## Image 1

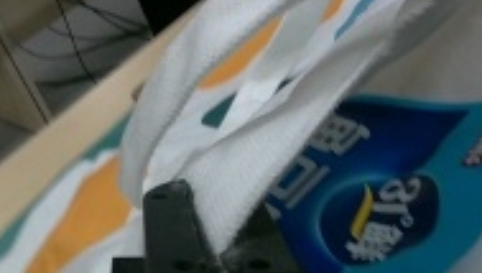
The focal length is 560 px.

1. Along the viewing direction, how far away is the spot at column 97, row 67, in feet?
7.6 feet
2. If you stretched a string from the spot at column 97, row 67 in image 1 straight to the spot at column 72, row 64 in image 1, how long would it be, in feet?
0.5 feet
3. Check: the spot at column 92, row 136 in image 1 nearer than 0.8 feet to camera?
No
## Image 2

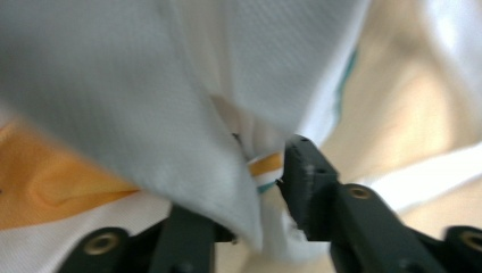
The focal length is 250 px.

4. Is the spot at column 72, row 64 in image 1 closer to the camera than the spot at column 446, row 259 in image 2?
No
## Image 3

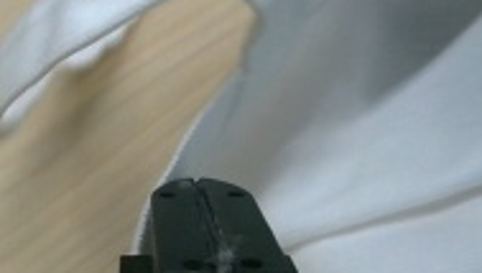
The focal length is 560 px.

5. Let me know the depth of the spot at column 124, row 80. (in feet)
0.8 feet
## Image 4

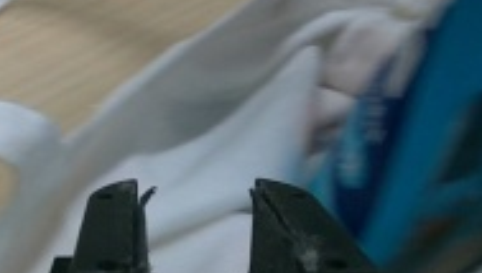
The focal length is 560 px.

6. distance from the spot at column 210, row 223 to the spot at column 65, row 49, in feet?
0.5 feet
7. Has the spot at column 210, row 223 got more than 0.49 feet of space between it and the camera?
Yes
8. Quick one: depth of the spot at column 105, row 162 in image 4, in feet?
0.8 feet
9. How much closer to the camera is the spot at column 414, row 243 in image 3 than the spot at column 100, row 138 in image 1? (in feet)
1.2 feet
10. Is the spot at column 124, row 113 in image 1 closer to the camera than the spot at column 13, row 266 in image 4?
No
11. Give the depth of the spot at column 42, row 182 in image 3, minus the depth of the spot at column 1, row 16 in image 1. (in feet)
-4.9 feet
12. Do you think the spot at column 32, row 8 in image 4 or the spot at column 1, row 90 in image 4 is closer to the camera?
The spot at column 1, row 90 in image 4
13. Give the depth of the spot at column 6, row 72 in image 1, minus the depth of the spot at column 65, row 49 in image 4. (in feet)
4.8 feet
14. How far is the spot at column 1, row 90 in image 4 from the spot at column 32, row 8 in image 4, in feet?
0.3 feet
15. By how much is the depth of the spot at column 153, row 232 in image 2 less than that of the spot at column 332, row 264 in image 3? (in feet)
0.4 feet
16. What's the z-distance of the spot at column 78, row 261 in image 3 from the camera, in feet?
0.6 feet
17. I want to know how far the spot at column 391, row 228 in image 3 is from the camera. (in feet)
0.6 feet
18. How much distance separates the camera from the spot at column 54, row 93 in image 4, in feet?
1.0 feet
